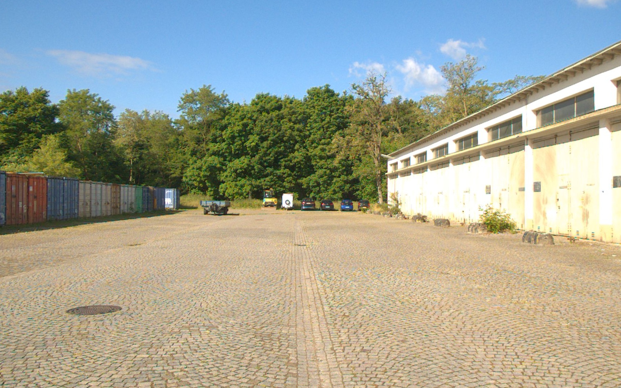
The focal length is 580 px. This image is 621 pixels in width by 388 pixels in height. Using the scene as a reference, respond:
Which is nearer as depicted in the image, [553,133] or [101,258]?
[101,258]

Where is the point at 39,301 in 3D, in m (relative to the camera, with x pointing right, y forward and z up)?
(-4.12, 8.83, -1.57)

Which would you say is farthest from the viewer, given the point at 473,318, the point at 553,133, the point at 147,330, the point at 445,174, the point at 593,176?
the point at 445,174

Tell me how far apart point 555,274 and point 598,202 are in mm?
9409

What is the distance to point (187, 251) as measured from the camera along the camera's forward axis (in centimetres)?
1765

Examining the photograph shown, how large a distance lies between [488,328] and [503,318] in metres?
0.59

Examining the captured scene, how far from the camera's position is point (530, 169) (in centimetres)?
2428

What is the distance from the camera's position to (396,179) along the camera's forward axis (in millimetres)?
56196

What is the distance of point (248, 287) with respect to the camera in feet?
34.2

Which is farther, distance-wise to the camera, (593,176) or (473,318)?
(593,176)

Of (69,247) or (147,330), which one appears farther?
(69,247)

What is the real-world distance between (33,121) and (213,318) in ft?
232

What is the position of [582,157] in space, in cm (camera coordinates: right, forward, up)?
(936, 2010, 121)

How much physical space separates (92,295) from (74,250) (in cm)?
1006

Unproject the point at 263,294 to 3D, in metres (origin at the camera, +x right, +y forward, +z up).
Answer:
(-0.77, 9.60, -1.57)

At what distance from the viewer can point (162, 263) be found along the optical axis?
14.5 m

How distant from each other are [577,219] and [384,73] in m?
44.0

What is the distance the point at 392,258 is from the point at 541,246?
480cm

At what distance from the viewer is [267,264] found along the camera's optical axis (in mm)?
14497

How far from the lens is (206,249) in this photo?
18.5 metres

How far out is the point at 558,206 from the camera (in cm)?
2194

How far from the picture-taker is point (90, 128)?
259 ft

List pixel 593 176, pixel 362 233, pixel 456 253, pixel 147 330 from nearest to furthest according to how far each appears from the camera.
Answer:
pixel 147 330, pixel 456 253, pixel 593 176, pixel 362 233
